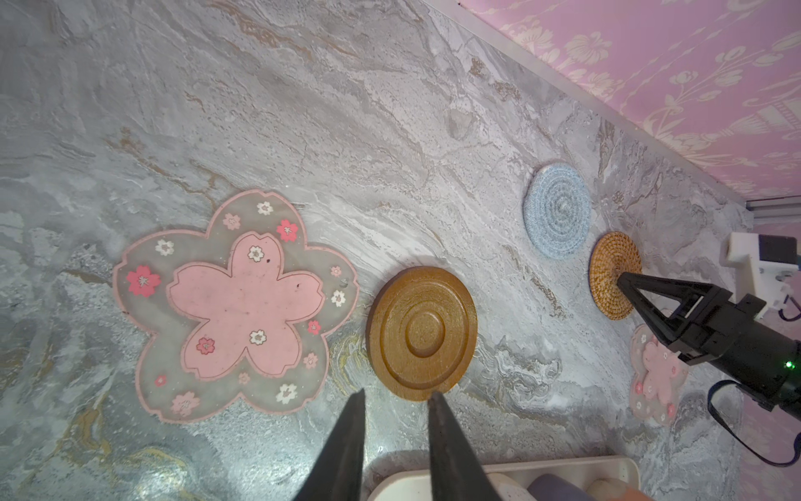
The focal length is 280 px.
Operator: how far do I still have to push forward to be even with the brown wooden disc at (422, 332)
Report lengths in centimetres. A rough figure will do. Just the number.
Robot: 13
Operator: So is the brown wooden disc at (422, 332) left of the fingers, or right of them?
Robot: right
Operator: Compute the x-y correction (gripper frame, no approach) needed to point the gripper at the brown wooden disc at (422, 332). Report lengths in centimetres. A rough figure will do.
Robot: 2 right; 9 down
